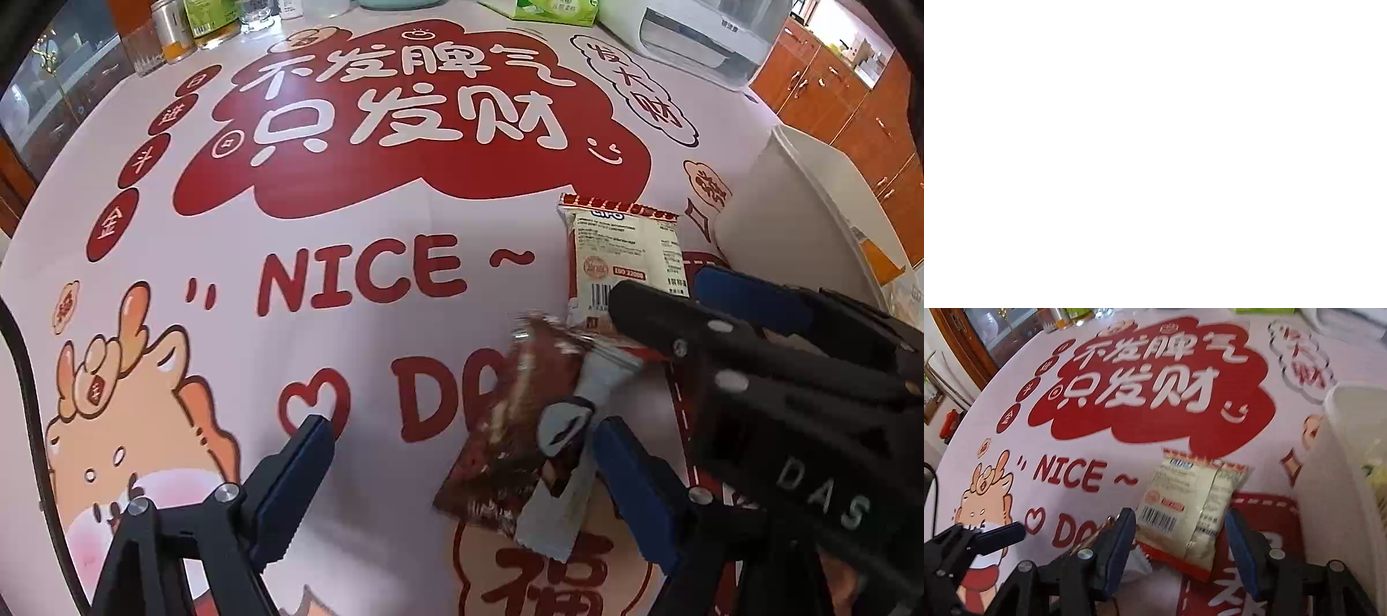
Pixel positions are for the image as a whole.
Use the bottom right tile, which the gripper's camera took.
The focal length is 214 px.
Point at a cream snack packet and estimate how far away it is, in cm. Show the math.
Pixel: (1194, 506)
Opposite edges: (1168, 553), (1204, 458)
Span in pixels = sqrt((1204 - 1168)^2 + (553 - 458)^2) = 102 px
Real span ≈ 6.9 cm
Distance = focal length * real span / span in pixels = 214 * 6.9 / 102 = 14.5 cm
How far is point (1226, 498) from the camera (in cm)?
13.4
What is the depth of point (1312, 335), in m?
0.256
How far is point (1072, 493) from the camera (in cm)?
17.0
